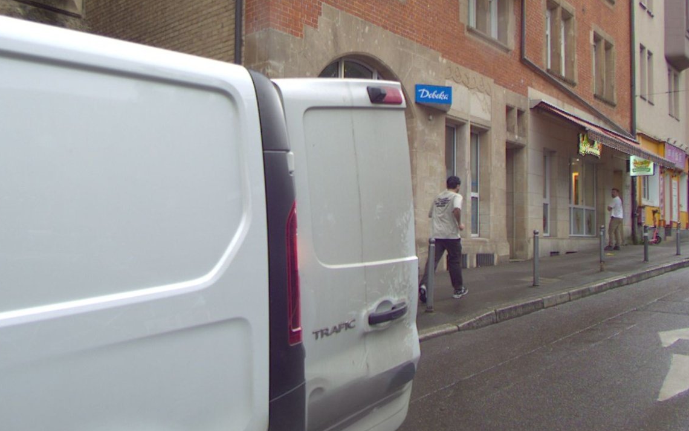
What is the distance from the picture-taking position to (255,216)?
1.91 m

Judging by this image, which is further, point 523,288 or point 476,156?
point 476,156

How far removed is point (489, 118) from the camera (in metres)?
14.1

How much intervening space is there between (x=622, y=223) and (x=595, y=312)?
11957 mm

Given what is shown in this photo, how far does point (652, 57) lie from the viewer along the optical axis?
82.7 ft

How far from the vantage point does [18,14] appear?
115 centimetres

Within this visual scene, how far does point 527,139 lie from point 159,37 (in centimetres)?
1509

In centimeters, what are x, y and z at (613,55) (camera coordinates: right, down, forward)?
(881, -516, 2178)

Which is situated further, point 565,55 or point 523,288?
point 565,55

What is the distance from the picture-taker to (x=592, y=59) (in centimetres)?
1964

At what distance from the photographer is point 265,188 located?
1715 millimetres

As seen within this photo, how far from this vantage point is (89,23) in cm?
139

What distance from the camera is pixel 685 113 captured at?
2939cm

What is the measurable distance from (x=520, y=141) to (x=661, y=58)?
14.1 metres

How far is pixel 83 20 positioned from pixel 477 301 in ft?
25.4

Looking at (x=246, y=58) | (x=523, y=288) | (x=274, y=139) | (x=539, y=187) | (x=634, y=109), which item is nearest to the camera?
(x=246, y=58)

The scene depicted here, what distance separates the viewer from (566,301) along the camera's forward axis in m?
9.94

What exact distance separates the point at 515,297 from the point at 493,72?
22.2ft

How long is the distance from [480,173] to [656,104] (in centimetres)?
1468

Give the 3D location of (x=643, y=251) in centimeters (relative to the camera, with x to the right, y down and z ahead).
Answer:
(837, 96, 1882)

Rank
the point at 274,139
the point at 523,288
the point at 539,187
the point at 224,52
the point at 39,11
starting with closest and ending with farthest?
the point at 39,11
the point at 224,52
the point at 274,139
the point at 523,288
the point at 539,187

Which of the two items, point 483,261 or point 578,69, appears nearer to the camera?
point 483,261

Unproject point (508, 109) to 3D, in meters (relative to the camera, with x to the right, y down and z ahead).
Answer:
(3.82, -2.45, 15.13)
